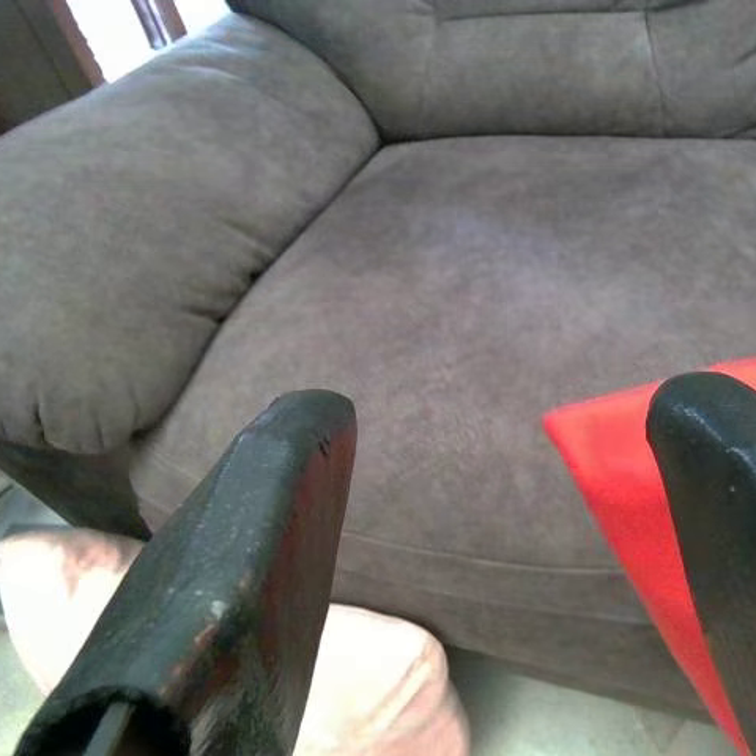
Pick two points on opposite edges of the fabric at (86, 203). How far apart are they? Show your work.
Actual size: about 24.9 cm
Edge pixels: (3, 137), (226, 315)
Size in the image = sqrt((226 - 3)^2 + (315 - 137)^2) = 285 px
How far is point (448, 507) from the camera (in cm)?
42.6
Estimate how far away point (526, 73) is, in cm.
68.7
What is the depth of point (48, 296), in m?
0.445
